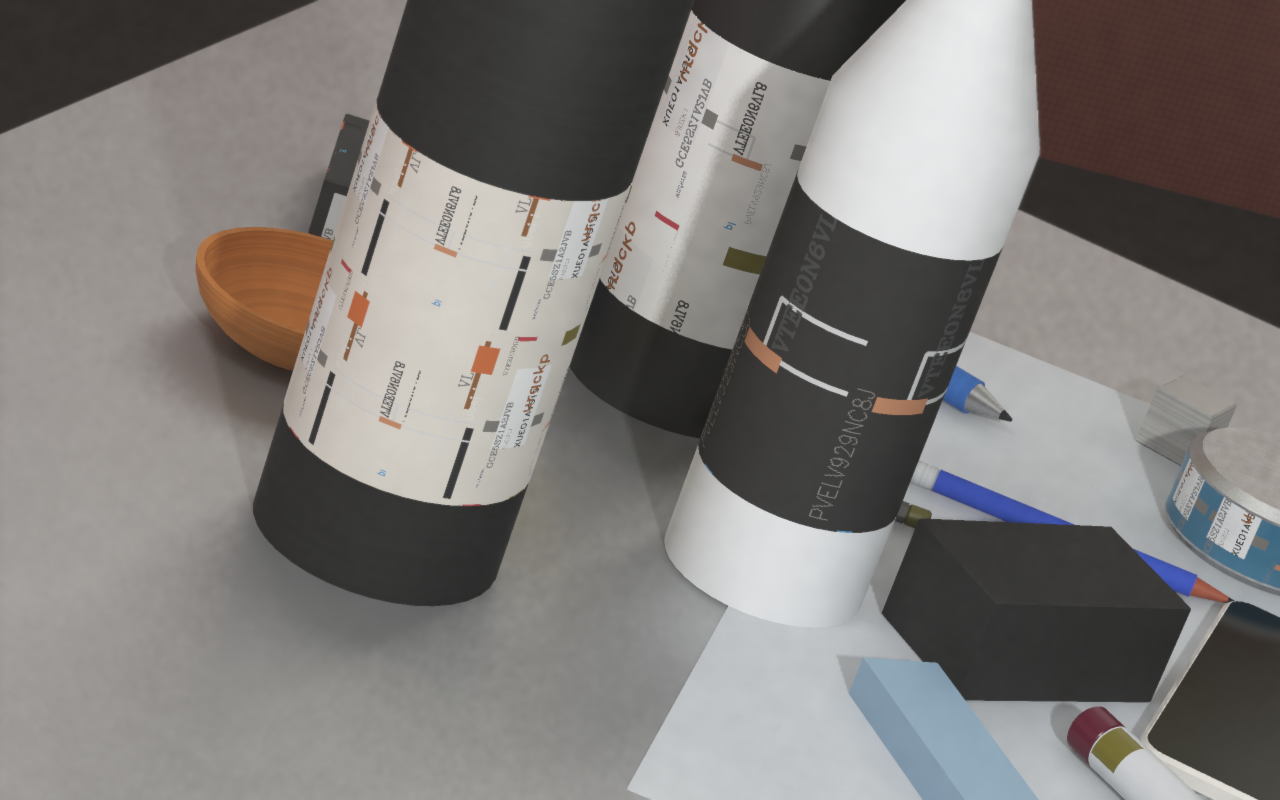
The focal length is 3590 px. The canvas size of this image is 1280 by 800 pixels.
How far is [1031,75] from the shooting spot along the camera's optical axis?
1217 millimetres

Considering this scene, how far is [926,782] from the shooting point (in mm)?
1198

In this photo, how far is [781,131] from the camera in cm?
133.8

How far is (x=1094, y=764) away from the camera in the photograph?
1.247 metres

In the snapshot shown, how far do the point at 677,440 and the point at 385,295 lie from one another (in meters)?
0.248

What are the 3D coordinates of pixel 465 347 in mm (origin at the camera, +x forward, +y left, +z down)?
(1164, 57, -17)

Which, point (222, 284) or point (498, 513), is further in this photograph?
point (222, 284)

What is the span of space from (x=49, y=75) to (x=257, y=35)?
2309 millimetres

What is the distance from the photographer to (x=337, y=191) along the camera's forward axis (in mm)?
1441

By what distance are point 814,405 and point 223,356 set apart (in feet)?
0.760

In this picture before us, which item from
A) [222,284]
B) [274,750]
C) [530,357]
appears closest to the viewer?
[274,750]

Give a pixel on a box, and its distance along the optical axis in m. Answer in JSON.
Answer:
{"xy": [1035, 611], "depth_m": 1.262}

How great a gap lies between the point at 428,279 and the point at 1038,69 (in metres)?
3.514

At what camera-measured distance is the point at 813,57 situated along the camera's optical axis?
1326mm

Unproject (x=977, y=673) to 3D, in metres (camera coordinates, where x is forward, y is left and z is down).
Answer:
(1.265, -0.119, 0.096)

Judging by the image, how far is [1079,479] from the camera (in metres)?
1.473

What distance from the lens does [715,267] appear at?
1.363m

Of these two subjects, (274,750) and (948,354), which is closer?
(274,750)
